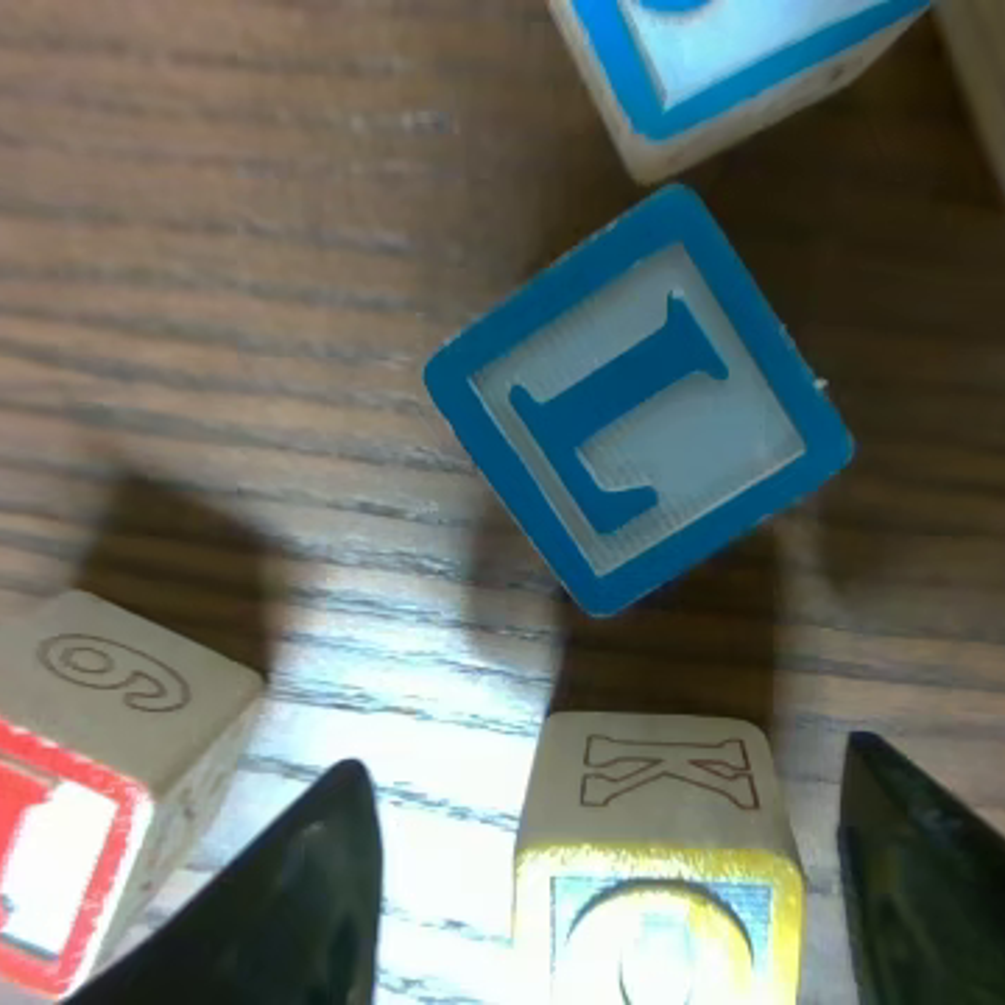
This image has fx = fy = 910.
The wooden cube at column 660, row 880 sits 9.2 cm from the camera.
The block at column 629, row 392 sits 8.2 cm from the camera.
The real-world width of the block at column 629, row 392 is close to 3.0 cm.
